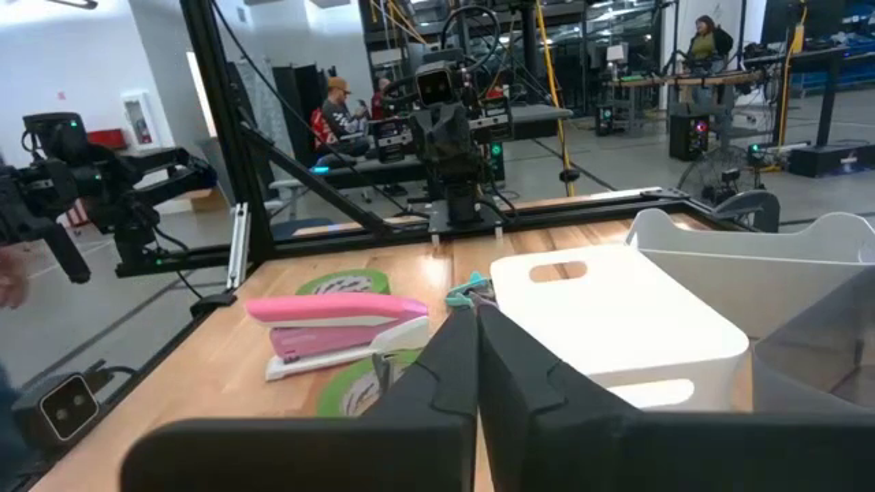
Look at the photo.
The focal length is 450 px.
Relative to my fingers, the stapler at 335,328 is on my left.
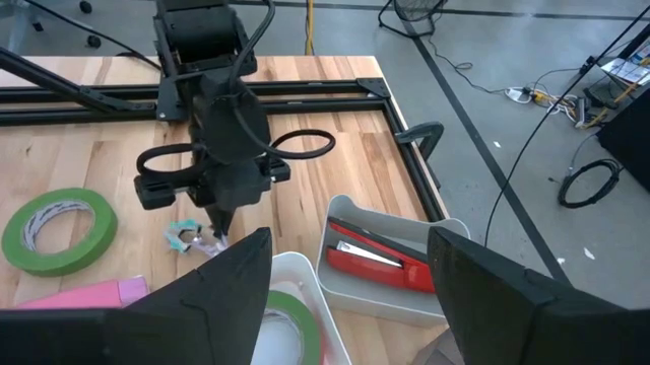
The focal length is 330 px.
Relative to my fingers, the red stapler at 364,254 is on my right.
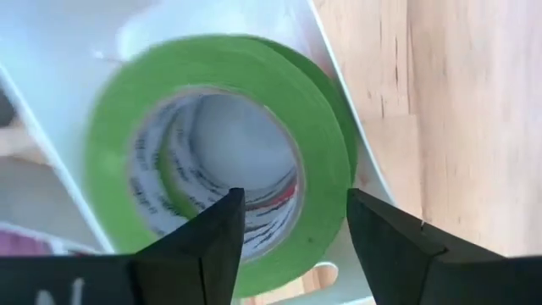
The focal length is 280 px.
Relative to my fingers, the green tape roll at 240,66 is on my left.
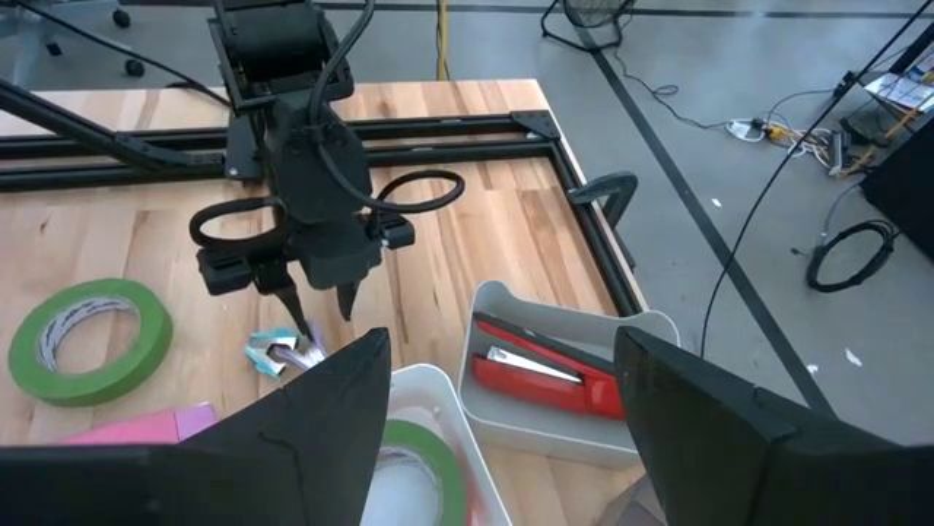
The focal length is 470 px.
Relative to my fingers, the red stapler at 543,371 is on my right.
